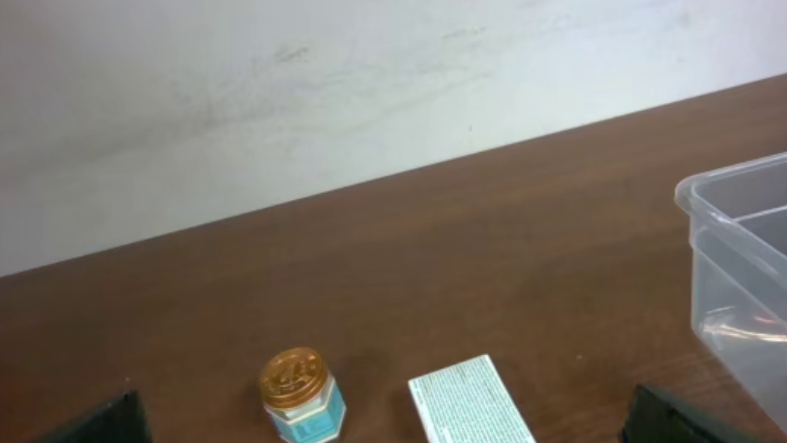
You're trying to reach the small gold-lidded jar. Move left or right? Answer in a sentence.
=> To line up with the small gold-lidded jar, the gripper must shift left.
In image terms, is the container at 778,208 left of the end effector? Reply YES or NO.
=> NO
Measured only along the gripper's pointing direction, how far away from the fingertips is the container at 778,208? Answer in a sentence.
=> Only counting the approach direction, the container at 778,208 is forward of the fingertip plane by 190 mm.
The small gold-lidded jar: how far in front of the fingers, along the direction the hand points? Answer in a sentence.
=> The fingertips would draw even with the small gold-lidded jar after a forward move of 145 mm.
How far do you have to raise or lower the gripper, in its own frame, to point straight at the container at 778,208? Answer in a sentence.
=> For the arm to point straight at the container at 778,208, its up/down shift in the end effector's frame is 36 mm down.
